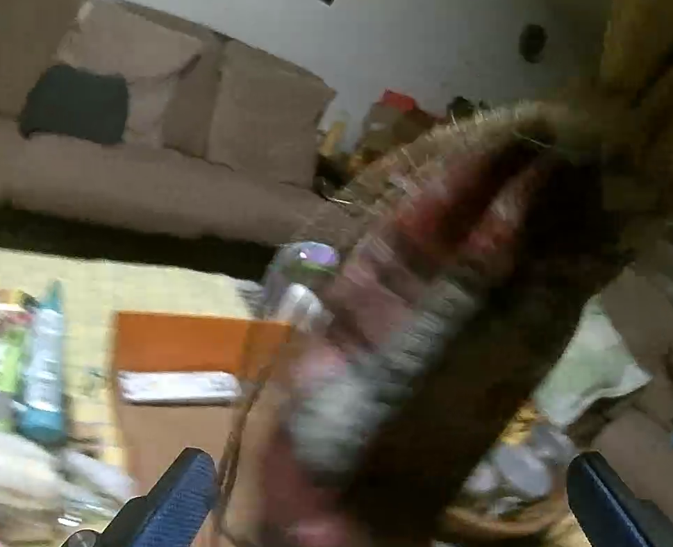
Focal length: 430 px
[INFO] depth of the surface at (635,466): 881 mm.
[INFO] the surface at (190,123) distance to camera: 1558 mm.
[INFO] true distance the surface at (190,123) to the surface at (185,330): 1326 mm.
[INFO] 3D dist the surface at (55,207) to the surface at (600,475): 1197 mm.
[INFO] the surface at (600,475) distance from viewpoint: 80 mm.
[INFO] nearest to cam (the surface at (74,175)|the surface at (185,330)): The surface at (185,330).
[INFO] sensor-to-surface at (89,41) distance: 1154 mm.
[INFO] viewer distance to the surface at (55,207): 936 mm.
